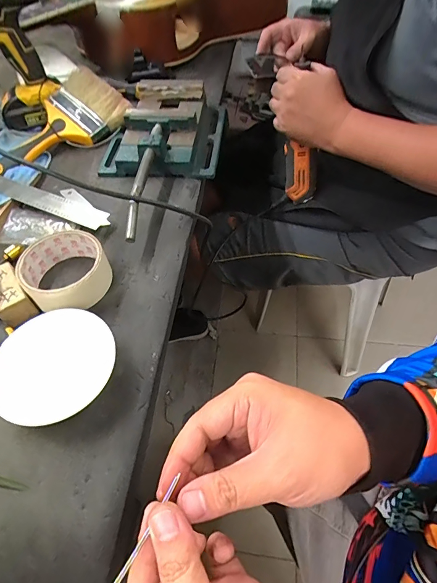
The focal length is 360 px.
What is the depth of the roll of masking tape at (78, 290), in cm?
37.6
